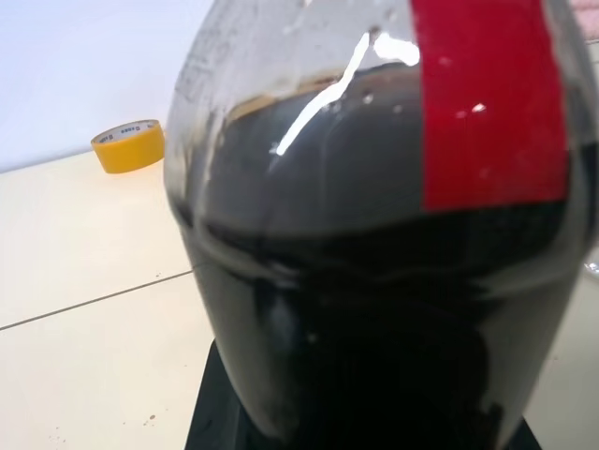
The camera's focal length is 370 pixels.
### How much farther from the viewer is point 109,347 than point 44,414 (meters)?
0.028 m.

### Which one is less deep in the scene, point 111,360 or point 65,282?
Point 111,360.

### If I'm looking through this camera, how far away is point 484,389 (meters)?
0.087 m.

### Do you think point 442,294 or point 77,352 is closer to the camera?
Point 442,294.

